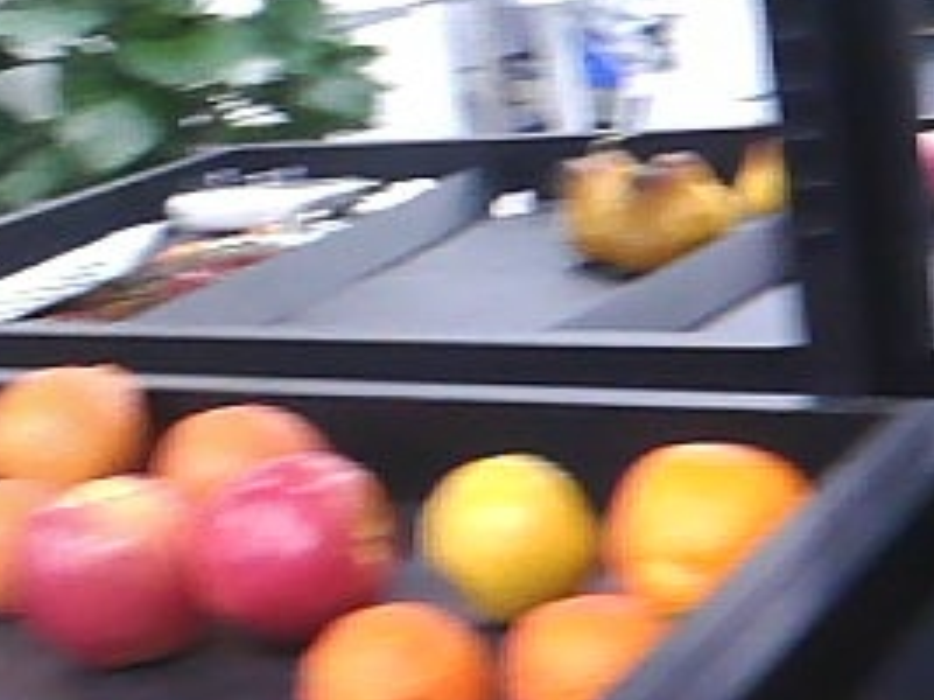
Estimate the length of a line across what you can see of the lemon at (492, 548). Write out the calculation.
Real size ~ 7.9 cm
Opposite edges: (451, 587), (569, 477)
Size in pixels = sqrt((569 - 451)**2 + (587 - 477)**2) = 161 px
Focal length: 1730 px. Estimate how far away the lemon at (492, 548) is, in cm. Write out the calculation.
Distance from the camera = focal length * real size / size in pixels = 1730 * 7.9 / 161 = 84.9 cm
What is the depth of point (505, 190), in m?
1.88
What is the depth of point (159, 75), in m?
2.66
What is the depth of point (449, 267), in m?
1.65
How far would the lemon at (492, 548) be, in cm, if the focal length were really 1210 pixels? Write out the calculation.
Distance from the camera = focal length * real size / size in pixels = 1210 * 7.9 / 161 = 59.4 cm
